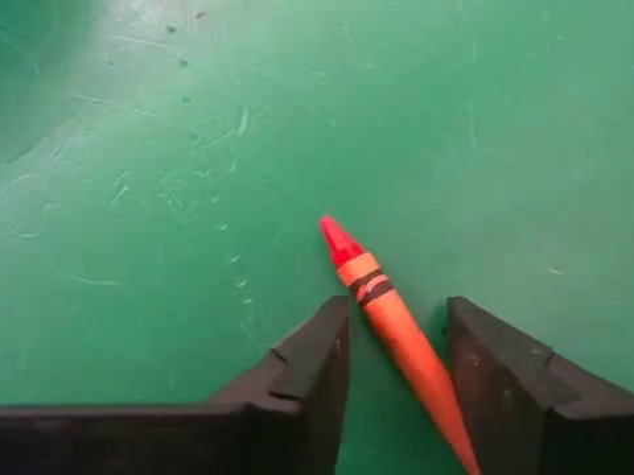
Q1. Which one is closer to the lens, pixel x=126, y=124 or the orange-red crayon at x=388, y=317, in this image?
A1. The orange-red crayon at x=388, y=317

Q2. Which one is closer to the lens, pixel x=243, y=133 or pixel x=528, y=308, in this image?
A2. Pixel x=528, y=308

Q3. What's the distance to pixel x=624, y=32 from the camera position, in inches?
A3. 4.7 inches

